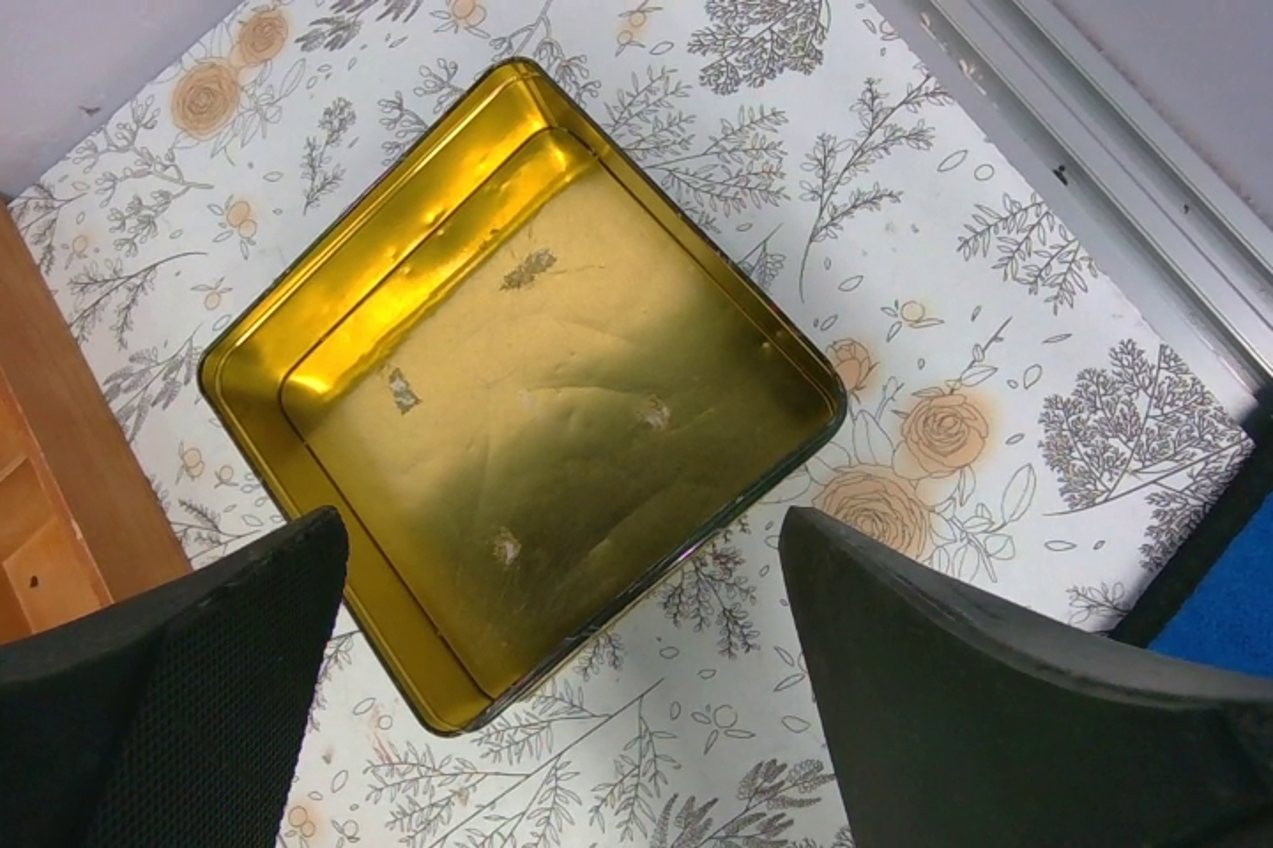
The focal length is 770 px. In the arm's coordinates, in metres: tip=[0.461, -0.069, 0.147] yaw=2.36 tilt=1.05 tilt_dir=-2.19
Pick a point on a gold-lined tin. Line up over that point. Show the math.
Gold-lined tin: at (513, 375)
Going straight down, the gripper lands at: (670, 535)
Gap right in the image ≈ -0.060 m
Gap up in the image ≈ 0.063 m
Image right, in the arm's axes = (cos(yaw), sin(yaw)) = (cos(2.36), sin(2.36)) = (-0.710, 0.704)
Image up, in the arm's axes = (-sin(yaw), cos(yaw)) = (-0.704, -0.710)
Move = gap right * image right + gap up * image up = -0.060 * (-0.710, 0.704) + 0.063 * (-0.704, -0.710) = (-0.002, -0.087) m
Goal = tip + move = (0.461, -0.069) + (-0.002, -0.087) = (0.459, -0.156) m
Distance to move = sqrt((-0.002)^2 + (-0.087)^2) = 0.087 m
Lined up to begin with (within 0.02 m)? 0.087 >= 0.02, so no
